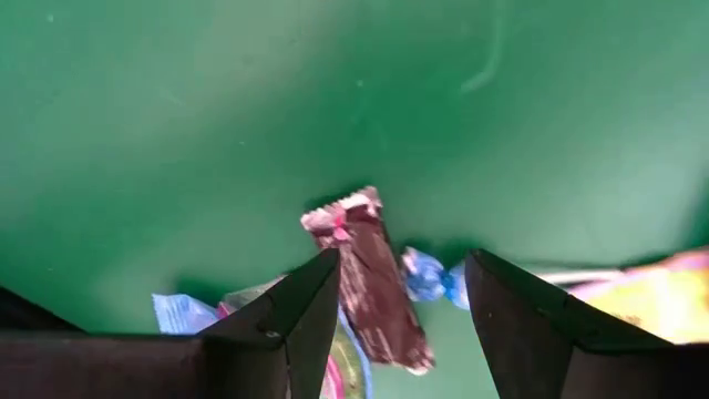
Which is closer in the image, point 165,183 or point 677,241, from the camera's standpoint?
point 165,183

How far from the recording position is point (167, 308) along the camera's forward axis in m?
0.15

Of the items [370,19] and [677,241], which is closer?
[370,19]

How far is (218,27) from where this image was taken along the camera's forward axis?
11.2 centimetres

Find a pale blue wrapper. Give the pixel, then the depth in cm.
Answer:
(178,314), 15.3 cm

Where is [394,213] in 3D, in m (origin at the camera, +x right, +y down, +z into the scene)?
(0.015, 0.004, 0.143)

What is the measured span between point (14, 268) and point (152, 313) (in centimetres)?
5.5

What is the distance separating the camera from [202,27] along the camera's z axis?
0.11m

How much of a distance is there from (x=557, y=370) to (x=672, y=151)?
0.13 m

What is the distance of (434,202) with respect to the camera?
0.465 feet

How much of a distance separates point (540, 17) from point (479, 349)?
146 millimetres

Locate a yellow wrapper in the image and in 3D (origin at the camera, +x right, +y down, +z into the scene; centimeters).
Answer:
(654, 290), at (12.6, 3.7, 15.1)

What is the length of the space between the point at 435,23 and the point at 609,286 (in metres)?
0.13

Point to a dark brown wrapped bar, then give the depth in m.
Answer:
(368,278), 0.145 m

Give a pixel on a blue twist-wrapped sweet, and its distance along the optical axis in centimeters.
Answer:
[427, 278], 14.1 centimeters

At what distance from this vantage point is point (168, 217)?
13.8cm

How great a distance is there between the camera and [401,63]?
12.0cm

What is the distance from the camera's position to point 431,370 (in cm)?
17.9

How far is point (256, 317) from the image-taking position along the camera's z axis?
64mm

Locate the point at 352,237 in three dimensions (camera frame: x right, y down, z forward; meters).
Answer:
(-0.002, 0.013, 0.138)
